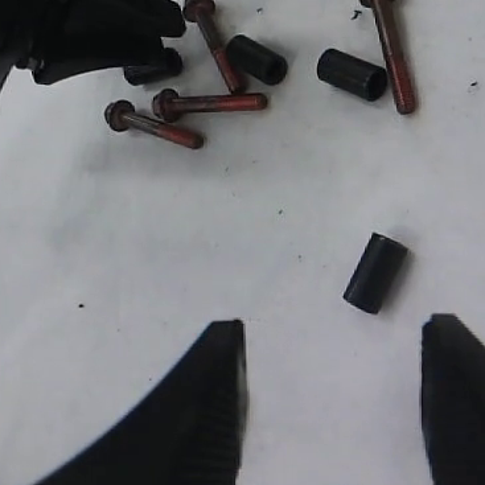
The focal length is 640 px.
Side to side, the width of the lone sleeve near x=374, y=272 is about 2 centimeters.
The maximum extent of the lone sleeve near x=374, y=272 is roughly 4 centimeters.
The distance between the camera and the lone sleeve near x=374, y=272 comes out to 29 centimeters.
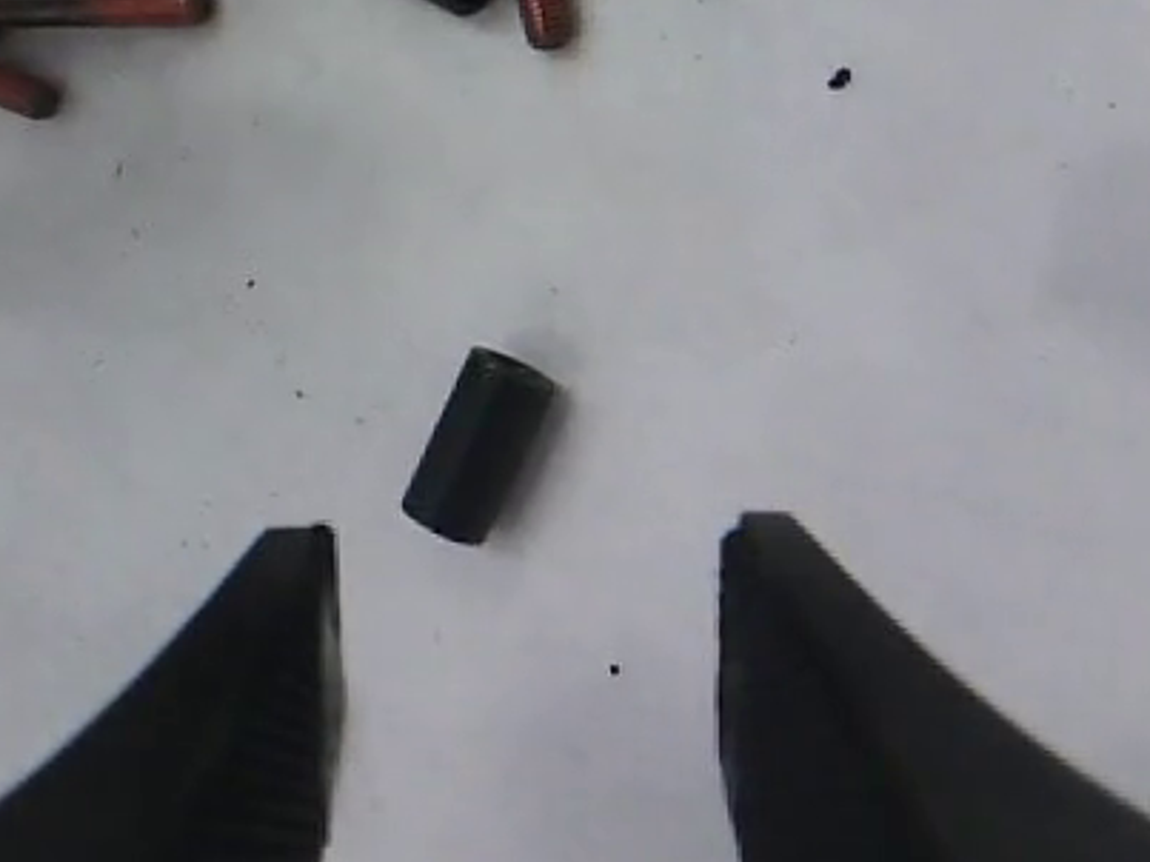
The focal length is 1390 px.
The distance between the camera and the lone sleeve near x=477, y=446 comes out to 26 centimeters.
